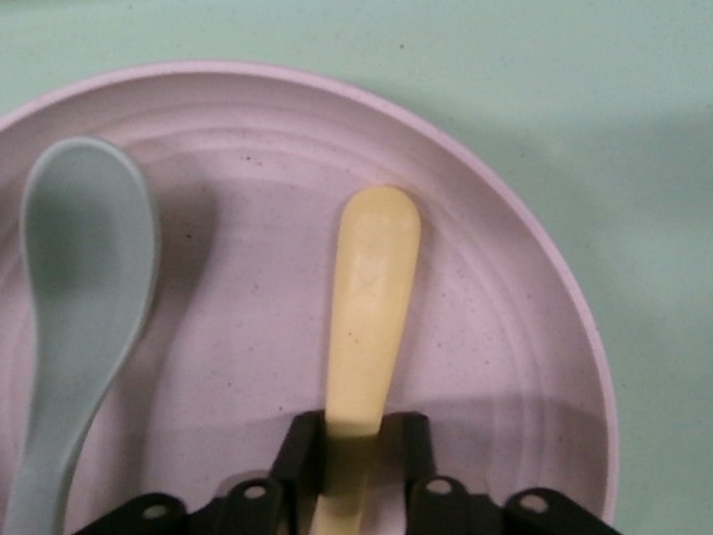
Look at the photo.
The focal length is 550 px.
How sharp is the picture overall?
Slightly soft and grainy
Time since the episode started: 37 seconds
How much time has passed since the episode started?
37 seconds have passed since the episode started.
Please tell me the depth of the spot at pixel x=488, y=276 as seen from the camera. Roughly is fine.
approx. 0.15 m
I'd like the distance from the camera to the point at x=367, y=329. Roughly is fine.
approx. 0.15 m
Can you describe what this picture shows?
A black gripper is positioned around a yellow utensil handle on a pink plate, with a grey-green spoon to the left and a pale green surface underneath.
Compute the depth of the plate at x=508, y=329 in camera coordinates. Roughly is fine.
approx. 0.15 m
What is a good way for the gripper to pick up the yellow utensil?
Close the jaws gently on both sides of its handle and lift it straight up.
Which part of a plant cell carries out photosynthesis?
Photosynthesis takes place in the chloroplasts.
